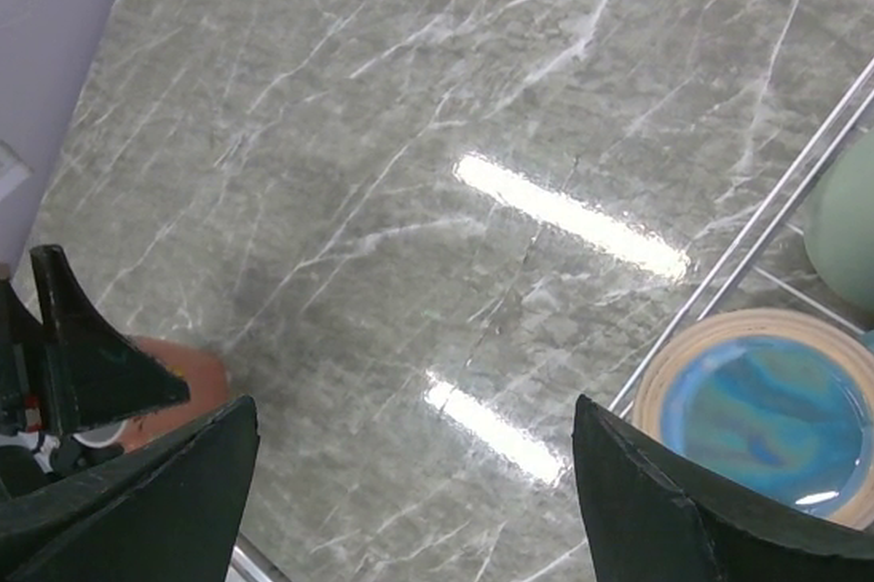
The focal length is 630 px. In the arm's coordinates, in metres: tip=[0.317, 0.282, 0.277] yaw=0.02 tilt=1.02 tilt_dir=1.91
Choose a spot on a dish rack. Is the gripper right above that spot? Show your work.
Dish rack: pixel (748, 276)
Spot straight below the gripper: (626, 392)
Offset right in the picture ≈ 0.069 m
Offset up in the picture ≈ 0.067 m
Picture right, in the arm's axes = (cos(yaw), sin(yaw)) = (cos(0.02), sin(0.02)) = (1.000, 0.020)
Picture up, in the arm's axes = (-sin(yaw), cos(yaw)) = (-0.020, 1.000)
Move = offset right * picture right + offset up * picture up = 0.069 * (1.000, 0.020) + 0.067 * (-0.020, 1.000) = (0.068, 0.068) m
Goal = tip + move = (0.317, 0.282) + (0.068, 0.068) = (0.385, 0.350) m
Distance to move = sqrt(0.068^2 + 0.068^2) = 0.096 m
Lined up (within 0.02 m)? 0.096 >= 0.02, so no
